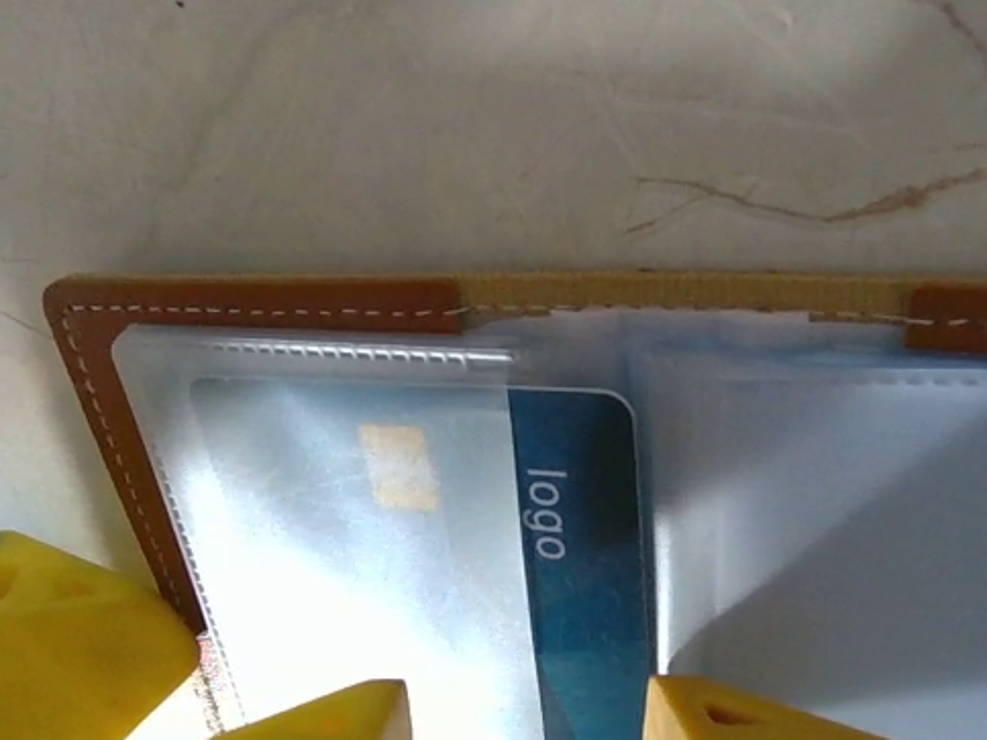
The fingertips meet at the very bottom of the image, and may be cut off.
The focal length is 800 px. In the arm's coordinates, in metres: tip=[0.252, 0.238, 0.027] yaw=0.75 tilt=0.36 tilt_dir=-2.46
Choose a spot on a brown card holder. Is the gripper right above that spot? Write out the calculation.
Brown card holder: at (257, 304)
Spot straight below the gripper: (541, 690)
Offset right in the picture ≈ -0.035 m
Offset up in the picture ≈ 0.045 m
Picture right, in the arm's axes = (cos(yaw), sin(yaw)) = (cos(0.75), sin(0.75)) = (0.732, 0.682)
Picture up, in the arm's axes = (-sin(yaw), cos(yaw)) = (-0.682, 0.732)
Move = offset right * picture right + offset up * picture up = -0.035 * (0.732, 0.682) + 0.045 * (-0.682, 0.732) = (-0.056, 0.009) m
New position = tip + move = (0.252, 0.238) + (-0.056, 0.009) = (0.196, 0.247) m
Distance to move = sqrt((-0.056)^2 + 0.009^2) = 0.057 m
Lined up (within 0.02 m)? 0.057 >= 0.02, so no
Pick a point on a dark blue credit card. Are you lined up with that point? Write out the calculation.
Dark blue credit card: at (572, 522)
Spot straight below the gripper: (541, 690)
Offset right in the picture ≈ 0.004 m
Offset up in the picture ≈ 0.025 m
Picture right, in the arm's axes = (cos(yaw), sin(yaw)) = (cos(0.75), sin(0.75)) = (0.732, 0.682)
Picture up, in the arm's axes = (-sin(yaw), cos(yaw)) = (-0.682, 0.732)
Move = offset right * picture right + offset up * picture up = 0.004 * (0.732, 0.682) + 0.025 * (-0.682, 0.732) = (-0.014, 0.021) m
New position = tip + move = (0.252, 0.238) + (-0.014, 0.021) = (0.238, 0.259) m
Distance to move = sqrt((-0.014)^2 + 0.021^2) = 0.025 m
Lined up (within 0.02 m)? 0.025 >= 0.02, so no
